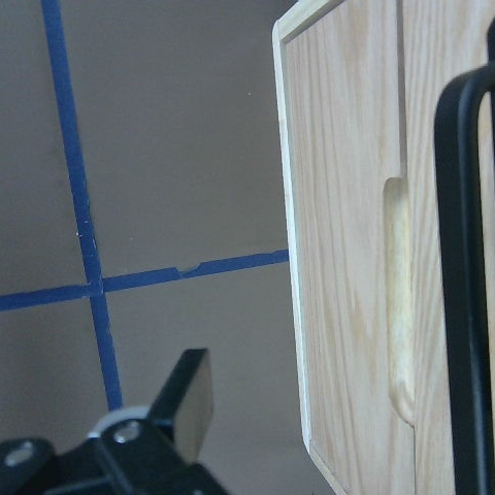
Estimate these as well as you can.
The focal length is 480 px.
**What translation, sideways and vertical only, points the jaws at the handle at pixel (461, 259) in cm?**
right 3.0 cm and up 3.8 cm

